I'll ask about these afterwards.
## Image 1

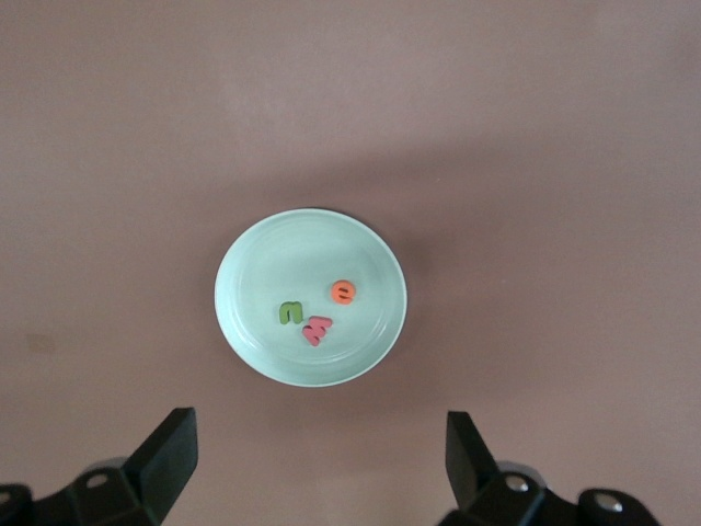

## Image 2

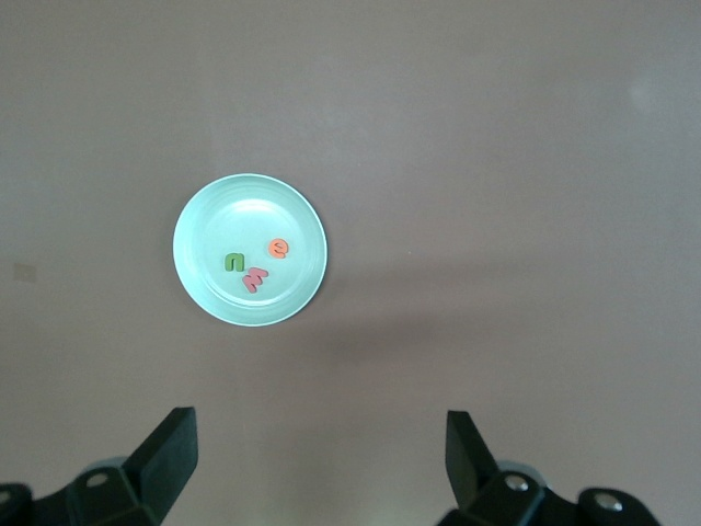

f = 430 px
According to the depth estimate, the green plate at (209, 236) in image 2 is 56.5 centimetres from the camera.
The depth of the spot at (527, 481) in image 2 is 10.3 centimetres.
